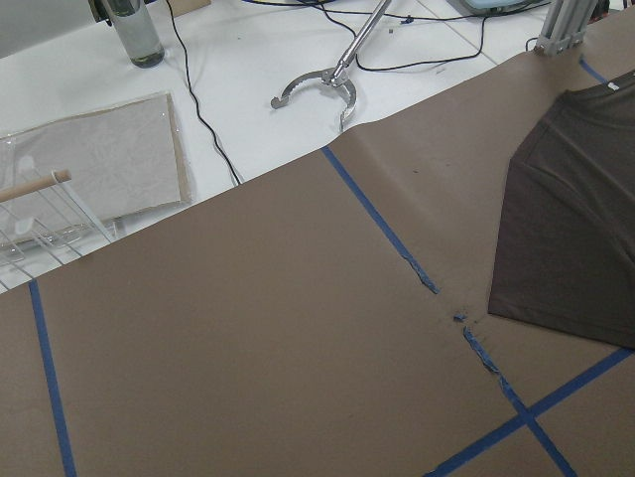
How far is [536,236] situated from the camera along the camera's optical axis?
530mm

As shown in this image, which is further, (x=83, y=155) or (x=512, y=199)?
(x=83, y=155)

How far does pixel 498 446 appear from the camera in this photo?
41.9 cm

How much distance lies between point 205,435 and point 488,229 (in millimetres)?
380

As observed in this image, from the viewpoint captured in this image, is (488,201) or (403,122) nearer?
(488,201)

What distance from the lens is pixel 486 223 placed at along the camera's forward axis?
544 millimetres

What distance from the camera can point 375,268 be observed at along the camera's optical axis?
525mm

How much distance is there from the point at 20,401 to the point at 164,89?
0.61 m

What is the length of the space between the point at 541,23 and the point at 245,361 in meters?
0.85

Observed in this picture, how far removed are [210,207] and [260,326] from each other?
0.590 ft

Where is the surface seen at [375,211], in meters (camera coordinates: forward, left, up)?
(0.567, -0.071, 0.037)

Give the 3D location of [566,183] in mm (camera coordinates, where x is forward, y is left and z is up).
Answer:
(564, -303, 71)

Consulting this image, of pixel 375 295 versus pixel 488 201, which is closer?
pixel 375 295

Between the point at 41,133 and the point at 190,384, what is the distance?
0.62 m

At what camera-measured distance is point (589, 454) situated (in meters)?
0.41

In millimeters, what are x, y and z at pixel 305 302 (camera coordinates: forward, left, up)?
(511, 14, -68)

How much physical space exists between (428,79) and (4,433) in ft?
2.65

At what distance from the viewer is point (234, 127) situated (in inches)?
32.06

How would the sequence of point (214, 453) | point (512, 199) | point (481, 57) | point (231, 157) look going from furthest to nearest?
point (481, 57) > point (231, 157) > point (512, 199) > point (214, 453)

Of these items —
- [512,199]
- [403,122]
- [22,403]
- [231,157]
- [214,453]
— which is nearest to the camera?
[214,453]

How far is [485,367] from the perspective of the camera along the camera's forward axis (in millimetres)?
457

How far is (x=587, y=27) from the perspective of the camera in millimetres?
714

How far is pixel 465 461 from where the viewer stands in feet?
1.36
